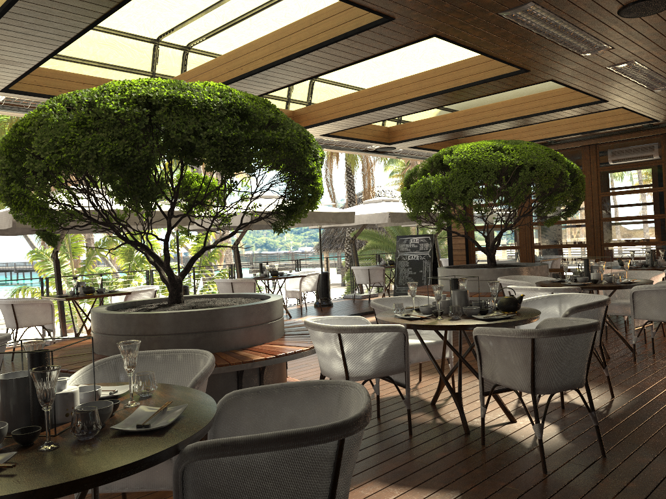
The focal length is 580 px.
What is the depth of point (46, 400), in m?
1.617
